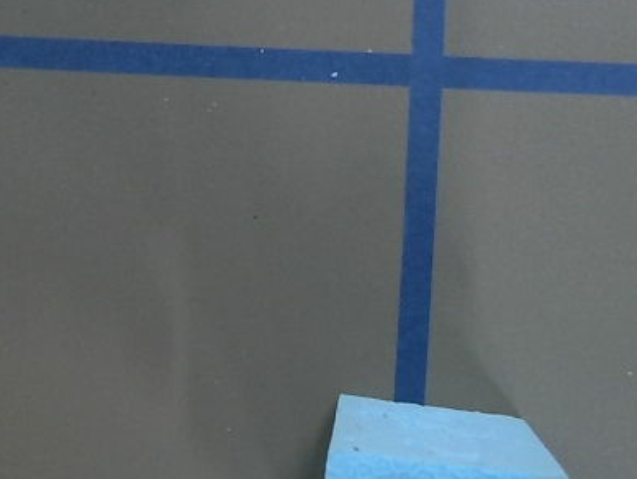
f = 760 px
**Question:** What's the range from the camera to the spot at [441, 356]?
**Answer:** 9 inches.

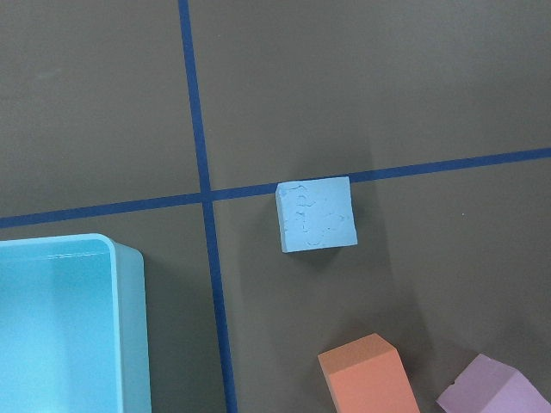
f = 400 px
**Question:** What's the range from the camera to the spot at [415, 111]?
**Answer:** 16 inches.

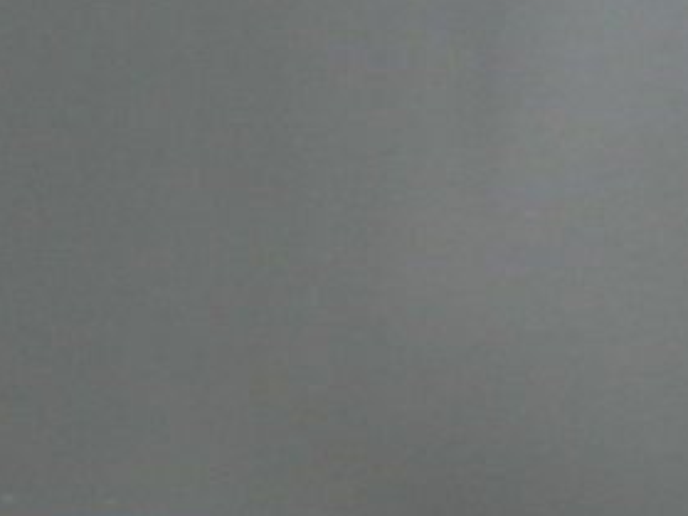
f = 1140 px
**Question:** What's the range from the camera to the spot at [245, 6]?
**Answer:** 14 inches.

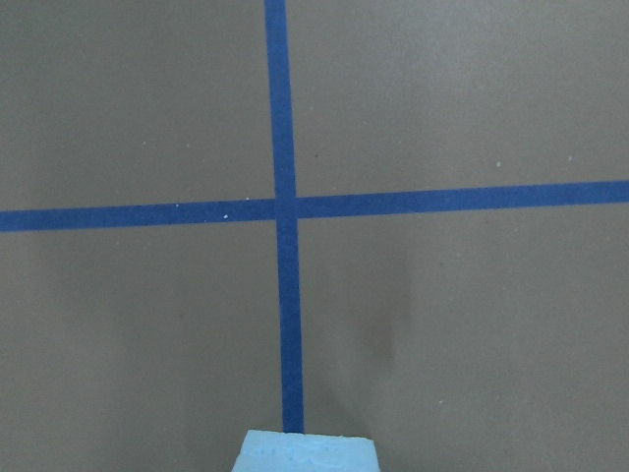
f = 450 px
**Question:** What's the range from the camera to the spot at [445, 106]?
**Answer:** 8 inches.

